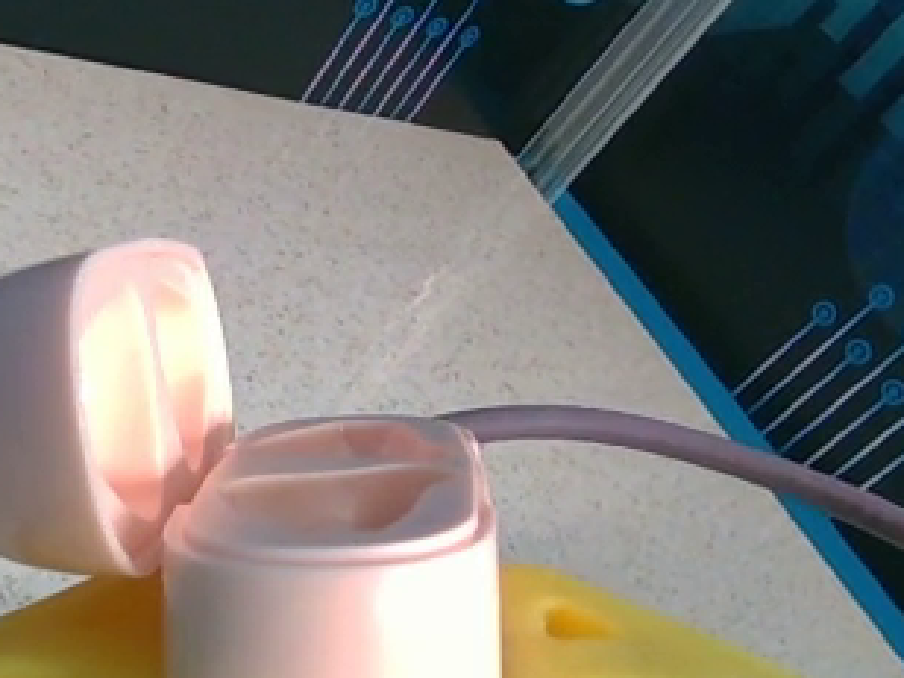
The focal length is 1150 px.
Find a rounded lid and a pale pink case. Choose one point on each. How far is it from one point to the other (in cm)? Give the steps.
Rounded lid: pixel (77, 397), depth ~ 7.0 cm
Pale pink case: pixel (333, 667), depth ~ 6.0 cm
Offset across the image ~ 2.0 cm
Depth offset = 7.0 - 6.0 = 1.0 cm
Total distance = sqrt(offset across the image**2 + depth offset**2) = sqrt(2.0**2 + 1.0**2) = 2.2 cm
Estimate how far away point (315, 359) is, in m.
0.607
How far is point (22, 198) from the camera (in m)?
0.570
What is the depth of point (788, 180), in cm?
86.6
